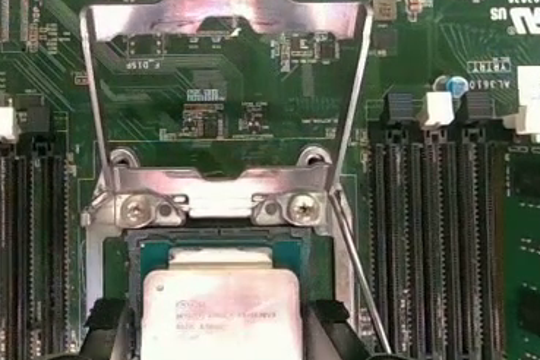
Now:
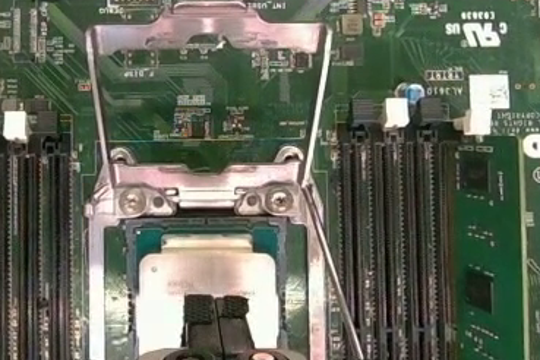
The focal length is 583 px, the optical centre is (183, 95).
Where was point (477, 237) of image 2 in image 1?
[533, 252]
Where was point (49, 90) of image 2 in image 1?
[41, 83]
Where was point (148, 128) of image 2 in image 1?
[153, 126]
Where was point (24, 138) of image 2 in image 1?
[11, 137]
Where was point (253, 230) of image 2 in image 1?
[273, 243]
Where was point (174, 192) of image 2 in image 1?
[183, 199]
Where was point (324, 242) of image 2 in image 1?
[354, 255]
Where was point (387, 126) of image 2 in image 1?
[427, 124]
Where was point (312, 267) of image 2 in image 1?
[340, 284]
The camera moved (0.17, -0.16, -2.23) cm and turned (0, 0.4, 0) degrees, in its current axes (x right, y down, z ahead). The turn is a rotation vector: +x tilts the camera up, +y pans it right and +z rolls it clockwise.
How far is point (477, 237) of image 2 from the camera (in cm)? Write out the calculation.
Match in image 1: (533, 252)
Lens distortion: small
With the camera's turn undone = (533, 252) rotated by (0, -0.4, 0) degrees = (527, 251)
Shift in x = 527 - 477 = 50 px
Pixels from centre = 527 - 183 = 344 px
Depth = (focal length × move right - pixels from centre × move ahead) / shift = (583 × 0.17 - 344 × (-2.23)) / 50 = (99.11 - (-767.12)) / 50 = 866.23 / 50 = 17.3 cm
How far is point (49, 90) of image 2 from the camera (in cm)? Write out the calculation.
Match in image 1: (41, 83)
Lens distortion: small
With the camera's turn undone = (41, 83) rotated by (0, -0.4, 0) degrees = (37, 83)
Shift in x = 37 - 49 = -12 px
Pixels from centre = 37 - 183 = -146 px
Depth = (focal length × move right - pixels from centre × move ahead) / shift = (583 × 0.17 - (-146) × (-2.23)) / (-12) = (99.11 - 325.58) / (-12) = -226.47 / (-12) = 18.9 cm
